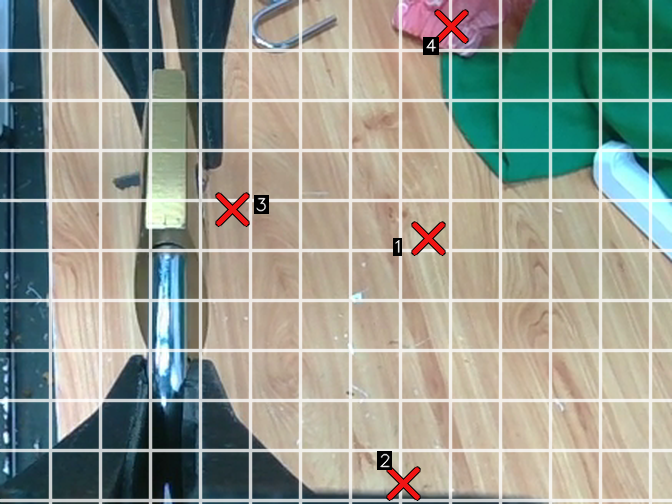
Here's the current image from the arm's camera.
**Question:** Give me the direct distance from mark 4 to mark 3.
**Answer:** Approximately 26 cm.

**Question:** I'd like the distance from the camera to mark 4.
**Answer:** Approximately 61 cm.

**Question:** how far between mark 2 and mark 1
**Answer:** Approximately 19 cm.

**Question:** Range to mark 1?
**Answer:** Approximately 54 cm.

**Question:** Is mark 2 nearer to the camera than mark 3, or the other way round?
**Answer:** Mark 2.

